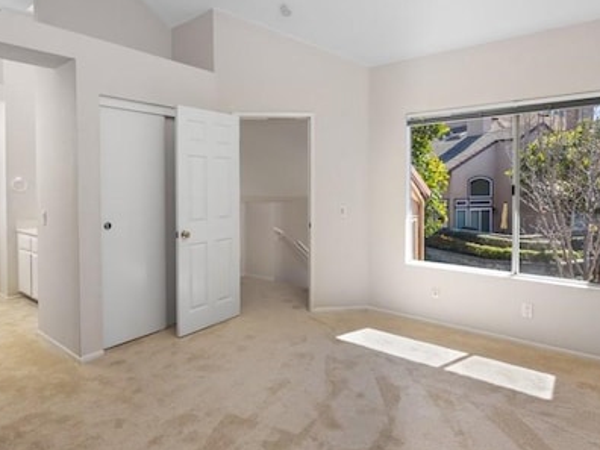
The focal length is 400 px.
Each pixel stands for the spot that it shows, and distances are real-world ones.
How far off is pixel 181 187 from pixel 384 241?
222 centimetres

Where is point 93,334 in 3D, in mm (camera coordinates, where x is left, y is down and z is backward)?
(1605, 831, -3005)

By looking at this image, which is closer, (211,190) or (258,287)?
(211,190)

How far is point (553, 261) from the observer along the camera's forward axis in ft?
11.8

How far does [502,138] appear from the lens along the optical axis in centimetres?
373

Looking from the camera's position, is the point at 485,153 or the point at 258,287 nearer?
the point at 485,153

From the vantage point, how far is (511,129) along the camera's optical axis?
3.65m

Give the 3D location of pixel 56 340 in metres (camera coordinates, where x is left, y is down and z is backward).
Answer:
(2.02, 0.94, -3.21)

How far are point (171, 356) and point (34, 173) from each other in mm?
3337

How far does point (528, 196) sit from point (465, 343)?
138cm

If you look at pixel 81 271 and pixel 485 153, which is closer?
pixel 81 271

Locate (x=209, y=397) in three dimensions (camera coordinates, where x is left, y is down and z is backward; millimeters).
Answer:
(577, 1068, -2529)

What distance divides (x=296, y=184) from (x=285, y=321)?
2258 mm

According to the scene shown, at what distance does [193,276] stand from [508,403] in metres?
2.48

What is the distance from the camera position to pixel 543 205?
3.59 metres

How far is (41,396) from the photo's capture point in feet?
8.09

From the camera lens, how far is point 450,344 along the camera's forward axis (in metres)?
3.54

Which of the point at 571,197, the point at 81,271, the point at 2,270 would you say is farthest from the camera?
the point at 2,270

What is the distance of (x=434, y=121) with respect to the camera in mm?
4030

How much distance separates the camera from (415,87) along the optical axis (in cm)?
401

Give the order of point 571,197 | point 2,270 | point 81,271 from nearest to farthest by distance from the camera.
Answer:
1. point 81,271
2. point 571,197
3. point 2,270

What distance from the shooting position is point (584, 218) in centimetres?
346

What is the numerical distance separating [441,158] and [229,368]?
2867 mm
